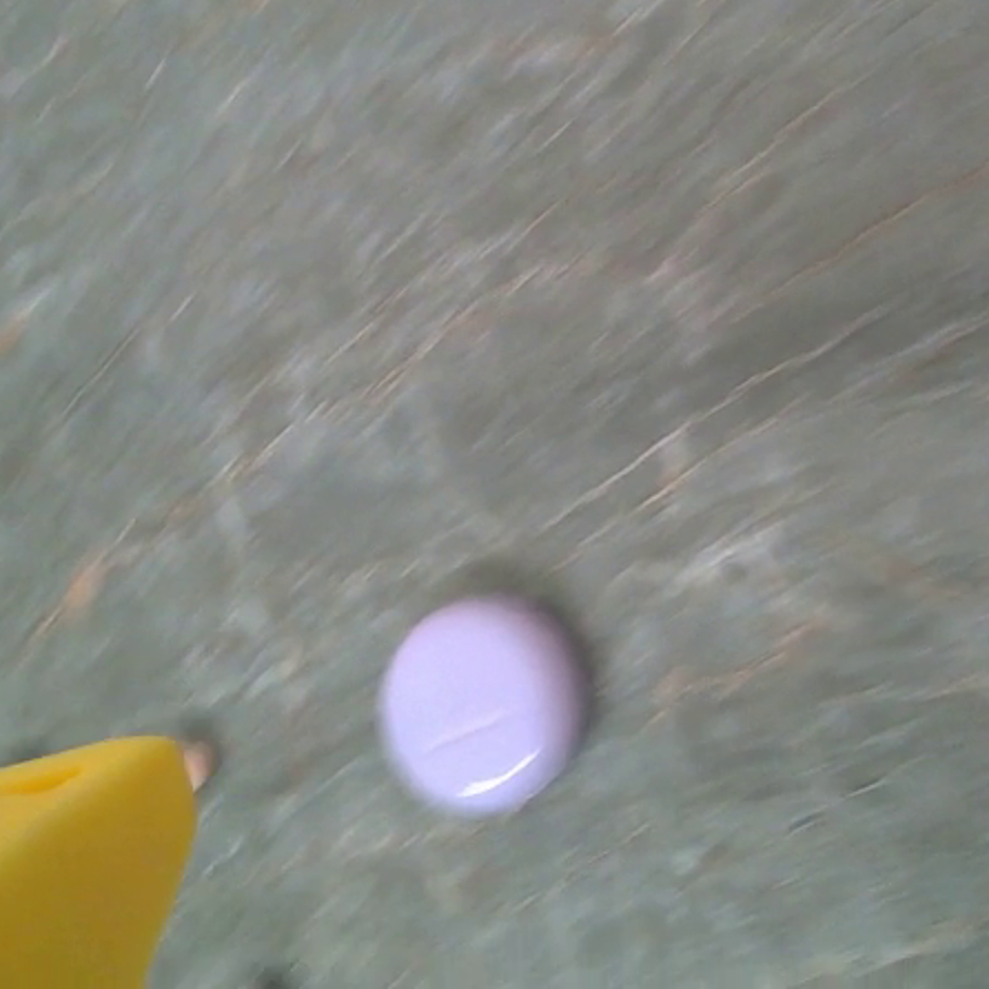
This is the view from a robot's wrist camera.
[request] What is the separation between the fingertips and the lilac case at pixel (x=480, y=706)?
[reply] 0.112 meters
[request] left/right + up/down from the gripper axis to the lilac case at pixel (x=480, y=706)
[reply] left: 0.030 meters; down: 0.067 meters
